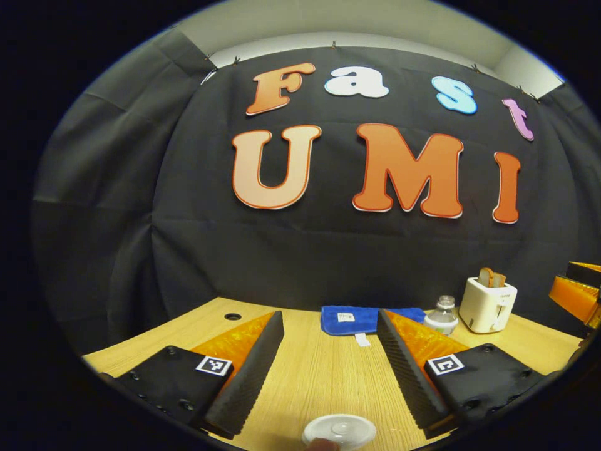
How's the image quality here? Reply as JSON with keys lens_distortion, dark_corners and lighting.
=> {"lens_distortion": "strong fisheye", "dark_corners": true, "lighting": "bright enough to see the scene clearly"}
Which of these is closer to the viewer: the white toaster located at [487, 304] or the blue cloth located at [359, 319]?
=> The white toaster is closest.
What distance is there between the point at [295, 106] and the white toaster located at [487, 304], in metres?
=> ~0.936 m
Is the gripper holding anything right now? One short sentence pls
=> No, the fingers are open with nothing gripped between them.
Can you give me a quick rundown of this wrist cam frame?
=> It's a fisheye view of a light wood table with a black curtain behind it, and big letters on the curtain spell "Fast UMI". Toward the back of the table there's a folded blue cloth, a clear bottle or jar and a white toaster with something brown sticking out of the top. Two black and orange gripper fingers with square markers come in from the bottom, with a whitish oval object near the bottom edge.
